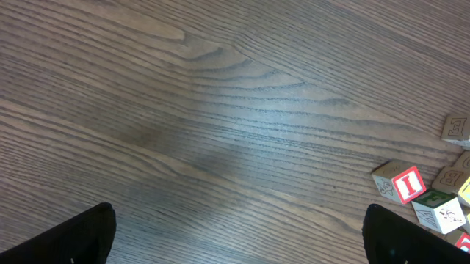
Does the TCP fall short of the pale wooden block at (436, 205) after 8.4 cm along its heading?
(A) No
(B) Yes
(B) Yes
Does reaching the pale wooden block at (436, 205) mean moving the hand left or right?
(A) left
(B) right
(B) right
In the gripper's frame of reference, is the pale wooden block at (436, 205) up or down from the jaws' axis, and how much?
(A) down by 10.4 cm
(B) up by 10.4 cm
(A) down by 10.4 cm
